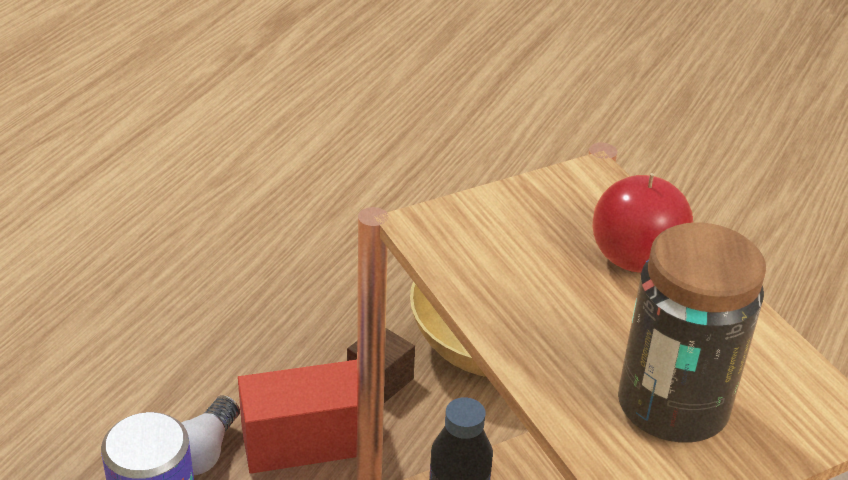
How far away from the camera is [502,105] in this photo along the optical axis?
1.55 m

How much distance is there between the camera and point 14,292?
124.4cm

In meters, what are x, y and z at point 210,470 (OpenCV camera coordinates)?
(-0.186, 0.201, 1.076)

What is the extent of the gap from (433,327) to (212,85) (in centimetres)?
53.3

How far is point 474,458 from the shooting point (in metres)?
0.93

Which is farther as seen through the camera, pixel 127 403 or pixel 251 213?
pixel 251 213

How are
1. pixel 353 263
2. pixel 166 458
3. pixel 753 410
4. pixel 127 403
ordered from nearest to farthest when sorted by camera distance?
pixel 753 410
pixel 166 458
pixel 127 403
pixel 353 263

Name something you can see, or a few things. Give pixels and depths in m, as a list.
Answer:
- jar (691, 331): 0.648 m
- bulb (210, 432): 1.055 m

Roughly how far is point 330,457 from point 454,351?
0.15 m

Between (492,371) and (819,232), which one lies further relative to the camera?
(819,232)

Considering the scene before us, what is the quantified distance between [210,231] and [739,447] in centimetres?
75.9

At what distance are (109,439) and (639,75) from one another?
932mm

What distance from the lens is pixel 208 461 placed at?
105.0cm

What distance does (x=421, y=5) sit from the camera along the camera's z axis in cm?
174.2

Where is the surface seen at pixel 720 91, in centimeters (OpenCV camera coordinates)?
(38.4, -19.2, 159.4)

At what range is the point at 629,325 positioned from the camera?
30.86 inches

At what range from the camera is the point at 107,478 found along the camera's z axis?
93.9 cm

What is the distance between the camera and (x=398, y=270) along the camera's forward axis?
1294 millimetres
